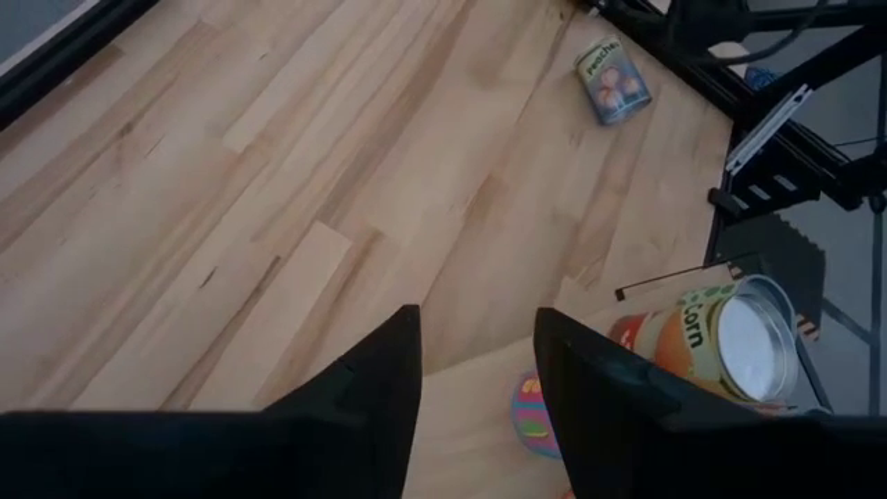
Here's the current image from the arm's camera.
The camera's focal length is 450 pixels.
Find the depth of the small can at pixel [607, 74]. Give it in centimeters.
Approx. 62.2 centimeters
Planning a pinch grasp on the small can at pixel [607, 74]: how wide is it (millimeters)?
Approx. 74 millimeters
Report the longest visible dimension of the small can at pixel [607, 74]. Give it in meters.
Approx. 0.116 meters
